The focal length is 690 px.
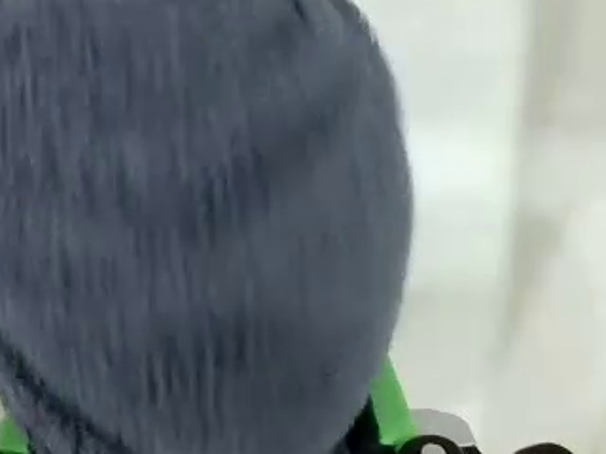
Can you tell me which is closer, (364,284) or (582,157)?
(364,284)

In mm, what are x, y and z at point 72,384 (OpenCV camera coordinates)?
(-31, 22, 89)

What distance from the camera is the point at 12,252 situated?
0.266 feet

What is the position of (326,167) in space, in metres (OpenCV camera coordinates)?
(0.003, -0.007, 0.086)

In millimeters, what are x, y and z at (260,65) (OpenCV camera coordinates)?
(-5, -19, 79)

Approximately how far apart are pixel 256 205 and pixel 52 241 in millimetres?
26

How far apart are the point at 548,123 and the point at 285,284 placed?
17.3cm

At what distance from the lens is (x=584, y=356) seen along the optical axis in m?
0.272

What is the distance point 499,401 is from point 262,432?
21.4cm

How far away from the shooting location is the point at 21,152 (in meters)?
0.076

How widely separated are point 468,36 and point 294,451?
162mm

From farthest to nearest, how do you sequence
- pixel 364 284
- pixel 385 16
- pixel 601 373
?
pixel 601 373 > pixel 385 16 > pixel 364 284

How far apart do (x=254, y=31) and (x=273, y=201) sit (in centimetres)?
2.1

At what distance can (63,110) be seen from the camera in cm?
7.5

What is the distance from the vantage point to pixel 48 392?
0.298ft

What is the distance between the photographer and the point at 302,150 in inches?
3.30

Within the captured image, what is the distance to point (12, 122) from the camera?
0.246 ft

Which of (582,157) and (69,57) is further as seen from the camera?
(582,157)

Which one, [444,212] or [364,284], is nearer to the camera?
[364,284]

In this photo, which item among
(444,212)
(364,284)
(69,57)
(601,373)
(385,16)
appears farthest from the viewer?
(601,373)

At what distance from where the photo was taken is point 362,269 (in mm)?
95

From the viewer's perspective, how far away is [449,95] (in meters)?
0.228
